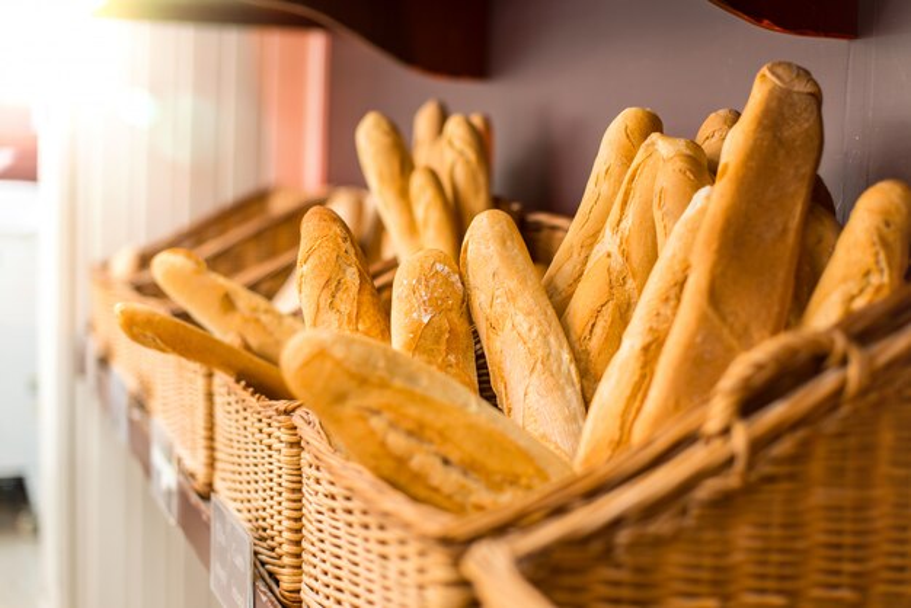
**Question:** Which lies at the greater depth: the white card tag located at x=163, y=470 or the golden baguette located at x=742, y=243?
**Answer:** the white card tag

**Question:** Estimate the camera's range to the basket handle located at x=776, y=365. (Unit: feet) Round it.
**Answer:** 4 feet

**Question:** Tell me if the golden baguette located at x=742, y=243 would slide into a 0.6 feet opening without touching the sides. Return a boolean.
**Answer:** true

